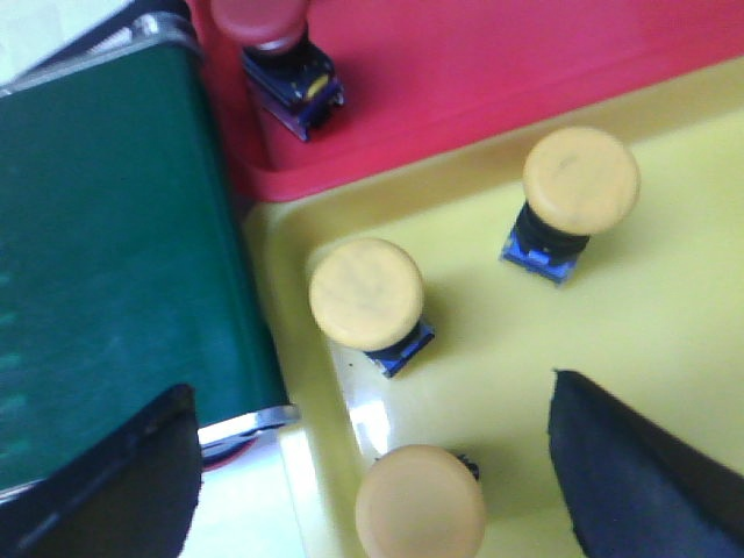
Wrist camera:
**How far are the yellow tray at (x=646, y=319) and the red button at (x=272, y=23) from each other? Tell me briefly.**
About 196 mm apart.

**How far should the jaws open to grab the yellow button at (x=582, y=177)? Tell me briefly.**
Probably around 37 mm.

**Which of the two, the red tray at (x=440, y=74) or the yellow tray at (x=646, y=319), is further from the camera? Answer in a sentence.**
The red tray is more distant.

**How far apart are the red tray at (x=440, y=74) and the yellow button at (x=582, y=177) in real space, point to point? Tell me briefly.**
Roughly 123 mm.

